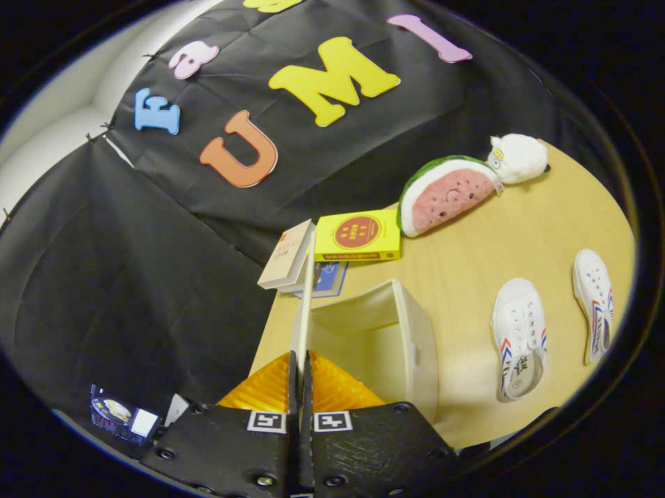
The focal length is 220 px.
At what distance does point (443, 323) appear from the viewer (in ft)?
1.194

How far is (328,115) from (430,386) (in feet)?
2.794

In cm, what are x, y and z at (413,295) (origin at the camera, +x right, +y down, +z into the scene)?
(18.0, 11.5, 45.8)

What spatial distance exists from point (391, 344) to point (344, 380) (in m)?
0.317

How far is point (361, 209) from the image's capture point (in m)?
0.861

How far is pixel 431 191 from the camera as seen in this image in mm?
471

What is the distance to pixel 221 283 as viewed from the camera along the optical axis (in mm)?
958

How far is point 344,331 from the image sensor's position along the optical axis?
0.393 meters

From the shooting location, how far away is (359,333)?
41.1 cm

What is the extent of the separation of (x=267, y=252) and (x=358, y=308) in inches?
31.85

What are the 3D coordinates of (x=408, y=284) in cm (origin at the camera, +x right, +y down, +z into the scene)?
(17.6, 9.2, 48.7)

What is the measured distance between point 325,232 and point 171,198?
848mm

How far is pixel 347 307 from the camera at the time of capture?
1.145 feet

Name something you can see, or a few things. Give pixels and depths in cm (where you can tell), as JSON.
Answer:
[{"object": "storage box lid", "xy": [306, 297]}, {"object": "tabletop", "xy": [481, 235], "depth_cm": 43.4}]

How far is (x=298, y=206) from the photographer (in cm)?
89.5

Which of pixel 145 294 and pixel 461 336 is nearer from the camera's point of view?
pixel 461 336

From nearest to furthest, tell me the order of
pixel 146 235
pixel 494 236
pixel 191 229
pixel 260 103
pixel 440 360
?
pixel 440 360, pixel 494 236, pixel 260 103, pixel 146 235, pixel 191 229

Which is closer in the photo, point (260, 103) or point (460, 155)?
point (460, 155)
